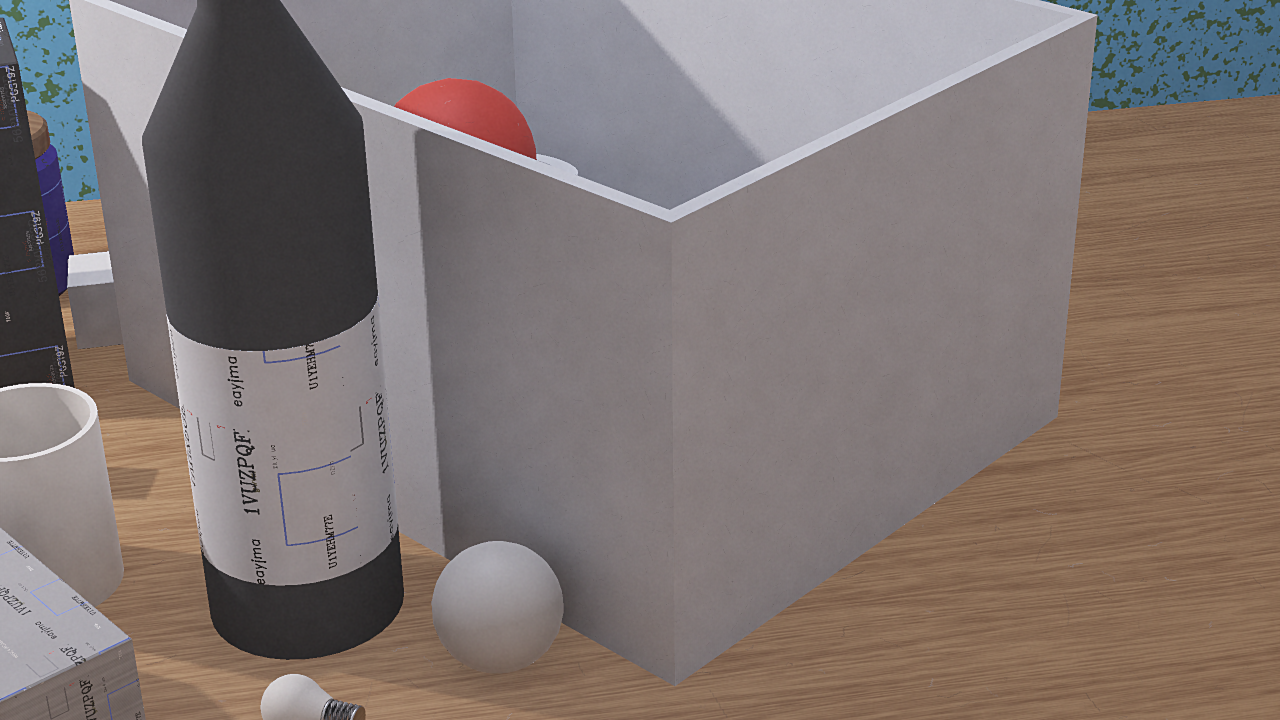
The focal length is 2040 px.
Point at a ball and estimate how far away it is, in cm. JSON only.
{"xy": [497, 607], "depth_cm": 85.1}
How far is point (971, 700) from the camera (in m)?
0.864
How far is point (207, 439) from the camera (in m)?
0.851
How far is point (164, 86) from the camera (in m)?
0.804
